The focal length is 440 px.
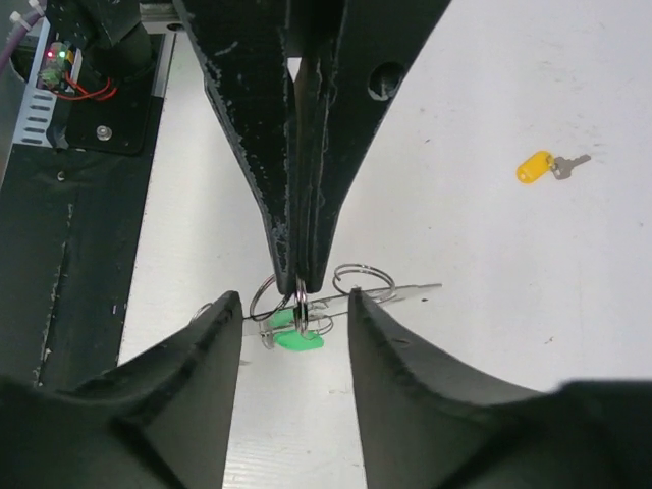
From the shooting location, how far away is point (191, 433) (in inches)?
3.00

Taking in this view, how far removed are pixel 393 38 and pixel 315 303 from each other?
1.106 feet

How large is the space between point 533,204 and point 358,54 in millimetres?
448

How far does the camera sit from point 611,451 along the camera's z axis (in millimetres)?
31

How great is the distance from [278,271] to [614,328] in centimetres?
46.5

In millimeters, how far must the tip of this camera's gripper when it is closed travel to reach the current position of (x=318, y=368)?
269

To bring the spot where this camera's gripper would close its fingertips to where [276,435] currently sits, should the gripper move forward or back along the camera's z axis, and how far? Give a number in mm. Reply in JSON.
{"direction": "forward", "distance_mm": 233}

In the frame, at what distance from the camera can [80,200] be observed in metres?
0.388

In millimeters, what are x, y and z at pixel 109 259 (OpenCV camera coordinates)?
(-195, 13, 383)

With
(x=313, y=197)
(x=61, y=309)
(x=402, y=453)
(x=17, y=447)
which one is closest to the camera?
(x=17, y=447)

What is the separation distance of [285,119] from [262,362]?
32.4 centimetres

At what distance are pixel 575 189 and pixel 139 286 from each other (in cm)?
46.7

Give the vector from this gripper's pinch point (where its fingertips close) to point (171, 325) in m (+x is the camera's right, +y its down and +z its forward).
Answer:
(-0.127, 0.053, 0.234)

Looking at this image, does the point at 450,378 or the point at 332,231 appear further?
the point at 332,231

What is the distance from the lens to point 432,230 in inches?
17.88

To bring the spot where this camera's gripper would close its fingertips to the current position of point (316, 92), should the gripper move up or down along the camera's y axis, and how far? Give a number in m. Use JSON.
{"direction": "up", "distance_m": 0.054}

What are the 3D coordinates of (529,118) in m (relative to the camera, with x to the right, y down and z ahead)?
(0.227, -0.141, 0.507)

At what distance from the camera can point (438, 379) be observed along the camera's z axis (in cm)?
7.7

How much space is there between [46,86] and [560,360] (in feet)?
1.878

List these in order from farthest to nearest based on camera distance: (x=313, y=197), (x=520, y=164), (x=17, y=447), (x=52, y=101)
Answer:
(x=520, y=164), (x=52, y=101), (x=313, y=197), (x=17, y=447)

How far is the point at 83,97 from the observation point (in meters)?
0.393

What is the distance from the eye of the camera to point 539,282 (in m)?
0.467

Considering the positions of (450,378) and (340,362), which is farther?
(340,362)

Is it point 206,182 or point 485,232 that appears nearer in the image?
point 206,182

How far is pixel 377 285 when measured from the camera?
1.409ft

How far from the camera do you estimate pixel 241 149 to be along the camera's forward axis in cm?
10.6

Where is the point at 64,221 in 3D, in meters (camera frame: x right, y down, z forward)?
(-0.236, -0.021, 0.381)
